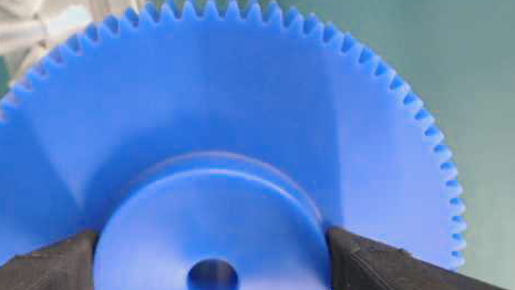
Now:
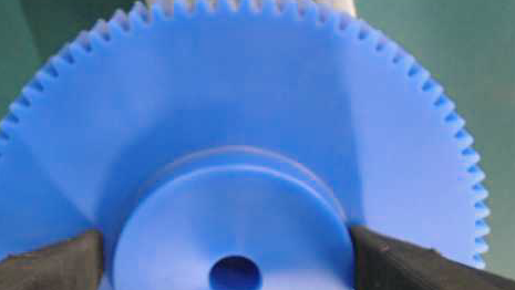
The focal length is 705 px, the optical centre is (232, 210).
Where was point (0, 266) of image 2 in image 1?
on the gripper
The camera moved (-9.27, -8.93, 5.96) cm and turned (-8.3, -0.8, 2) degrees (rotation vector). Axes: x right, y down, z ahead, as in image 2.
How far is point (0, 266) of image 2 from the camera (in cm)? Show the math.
Match in image 1: it moves with the camera, so can't triangulate
Estimated depth ≈ 13.0 cm
